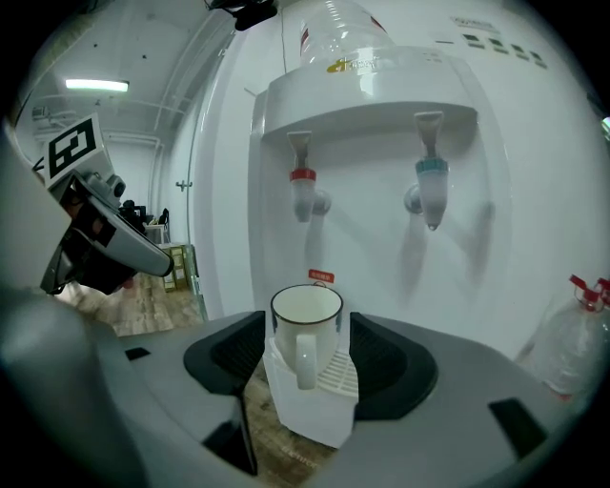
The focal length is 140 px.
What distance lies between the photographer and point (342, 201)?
0.507 feet

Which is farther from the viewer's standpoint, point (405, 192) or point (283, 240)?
point (283, 240)

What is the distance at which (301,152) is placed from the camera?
111 mm

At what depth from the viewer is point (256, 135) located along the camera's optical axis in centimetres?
16.1

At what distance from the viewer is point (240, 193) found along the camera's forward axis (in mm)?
637

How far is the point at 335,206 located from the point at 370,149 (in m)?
0.07

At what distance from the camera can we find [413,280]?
128 mm

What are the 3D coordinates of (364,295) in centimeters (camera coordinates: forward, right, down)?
(15.3, 6.8, 6.0)

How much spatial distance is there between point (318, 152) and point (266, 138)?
0.07 meters

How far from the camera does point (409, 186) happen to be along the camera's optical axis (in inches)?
4.74

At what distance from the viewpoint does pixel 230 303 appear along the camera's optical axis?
64.0cm

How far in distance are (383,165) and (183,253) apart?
1810mm

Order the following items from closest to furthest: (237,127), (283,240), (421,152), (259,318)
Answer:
(259,318), (421,152), (283,240), (237,127)

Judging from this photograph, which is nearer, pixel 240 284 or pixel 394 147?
pixel 394 147

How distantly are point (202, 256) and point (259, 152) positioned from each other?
563mm

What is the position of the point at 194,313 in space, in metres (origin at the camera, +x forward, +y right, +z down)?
(0.876, -0.837, 0.527)

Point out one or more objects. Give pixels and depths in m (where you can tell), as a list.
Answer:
- blue tap (431, 186): 0.078 m
- white enamel cup (305, 329)
- red tap (303, 186): 0.119 m
- white water dispenser (381, 192)

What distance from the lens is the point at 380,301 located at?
145 millimetres
